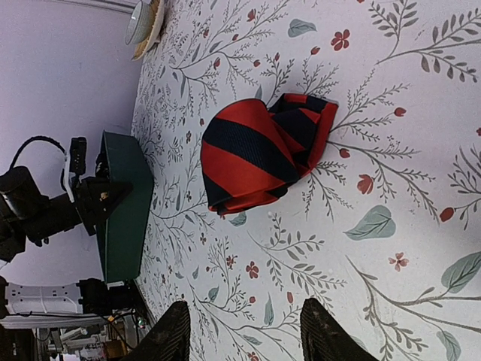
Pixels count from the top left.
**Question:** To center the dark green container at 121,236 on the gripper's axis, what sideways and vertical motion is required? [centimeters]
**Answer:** 23.7cm left, 21.1cm down

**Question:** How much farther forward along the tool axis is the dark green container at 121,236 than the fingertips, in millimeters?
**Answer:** Approximately 306mm

